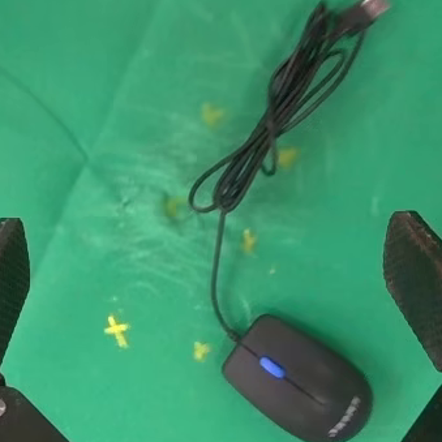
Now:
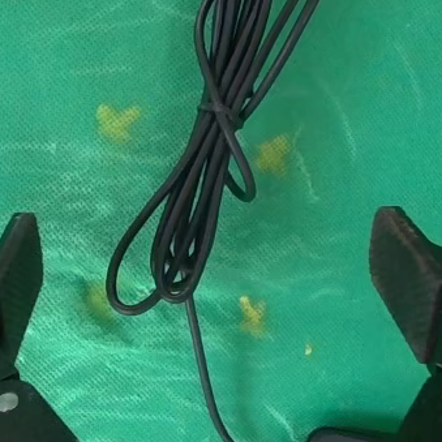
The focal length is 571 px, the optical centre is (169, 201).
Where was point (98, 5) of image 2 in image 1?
[221, 51]
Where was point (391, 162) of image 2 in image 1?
[347, 181]
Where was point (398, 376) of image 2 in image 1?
[315, 302]
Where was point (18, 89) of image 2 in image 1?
[167, 81]
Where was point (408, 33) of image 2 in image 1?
[377, 114]
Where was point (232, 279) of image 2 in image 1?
[245, 217]
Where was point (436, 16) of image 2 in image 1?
[394, 109]
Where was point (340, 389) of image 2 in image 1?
[282, 299]
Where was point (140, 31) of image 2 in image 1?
[238, 71]
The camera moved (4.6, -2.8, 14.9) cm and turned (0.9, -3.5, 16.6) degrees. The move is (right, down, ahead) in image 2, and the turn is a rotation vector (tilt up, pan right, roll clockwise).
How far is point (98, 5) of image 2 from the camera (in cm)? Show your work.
Match in image 1: (221, 51)
Lens distortion: small
Without the rotation = (221, 51) rotated by (-0.9, 3.5, -16.6) degrees = (212, 46)
Disparity in x = 212 - 98 = 114 px
Pixels from centre = 212 - 169 = 43 px
Depth = (focal length · move right - pixels from centre · move ahead) / disparity = (571 · 4.6 - 43 · 14.9) / 114 = (2626.6 - 640.7) / 114 = 1985.9 / 114 = 17.4 cm
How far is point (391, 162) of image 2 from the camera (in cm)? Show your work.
Match in image 1: (347, 181)
Lens distortion: small
Without the rotation = (347, 181) rotated by (-0.9, 3.5, -16.6) degrees = (373, 133)
Disparity in y = 133 - 162 = -29 px
Pixels from centre = 133 - 201 = -68 px
Depth = (focal length · move down - pixels from centre · move ahead) / disparity = (571 · (-2.8) - (-68) · 14.9) / (-29) = (-1598.8 - (-1013.2)) / (-29) = -585.6 / (-29) = 20.2 cm
